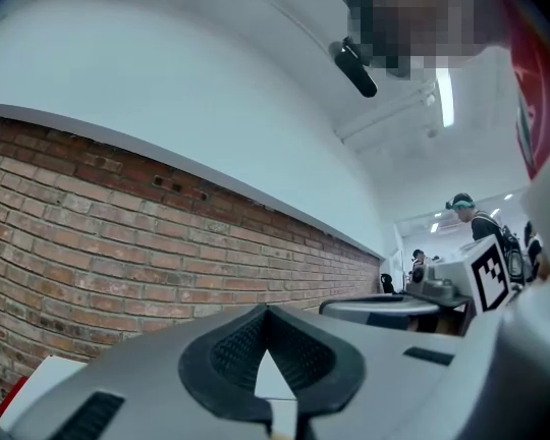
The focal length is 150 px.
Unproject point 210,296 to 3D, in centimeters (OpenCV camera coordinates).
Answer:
(-25.9, 31.0, 54.5)

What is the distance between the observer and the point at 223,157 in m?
0.590

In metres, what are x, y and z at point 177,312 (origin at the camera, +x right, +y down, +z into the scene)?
(-0.353, 0.335, 0.444)

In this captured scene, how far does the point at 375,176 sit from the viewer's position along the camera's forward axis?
114.40 inches

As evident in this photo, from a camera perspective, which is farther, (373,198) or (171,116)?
(373,198)

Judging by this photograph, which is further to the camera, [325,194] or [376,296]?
[325,194]

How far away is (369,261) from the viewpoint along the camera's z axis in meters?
2.091

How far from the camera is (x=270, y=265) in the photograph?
79.9 centimetres

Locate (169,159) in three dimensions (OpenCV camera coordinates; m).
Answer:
(-0.383, -0.230, 0.480)

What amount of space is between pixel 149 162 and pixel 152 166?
0.023 metres

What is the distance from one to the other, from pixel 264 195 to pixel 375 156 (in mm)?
2746

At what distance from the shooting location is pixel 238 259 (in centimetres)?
68.1

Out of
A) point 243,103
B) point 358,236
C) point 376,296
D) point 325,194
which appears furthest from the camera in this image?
point 358,236

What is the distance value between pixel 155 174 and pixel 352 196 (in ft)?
5.792

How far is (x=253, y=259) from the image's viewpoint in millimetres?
736

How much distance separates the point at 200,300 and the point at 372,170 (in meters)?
3.417

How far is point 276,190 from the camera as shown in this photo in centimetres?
76.3

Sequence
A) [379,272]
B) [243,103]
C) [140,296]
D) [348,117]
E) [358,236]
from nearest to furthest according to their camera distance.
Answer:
1. [140,296]
2. [243,103]
3. [358,236]
4. [348,117]
5. [379,272]

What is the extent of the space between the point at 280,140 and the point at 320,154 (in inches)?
20.62

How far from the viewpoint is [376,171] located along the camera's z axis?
9.078 feet

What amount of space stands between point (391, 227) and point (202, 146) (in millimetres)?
3437

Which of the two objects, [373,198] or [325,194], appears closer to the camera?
[325,194]

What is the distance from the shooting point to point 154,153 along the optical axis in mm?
443
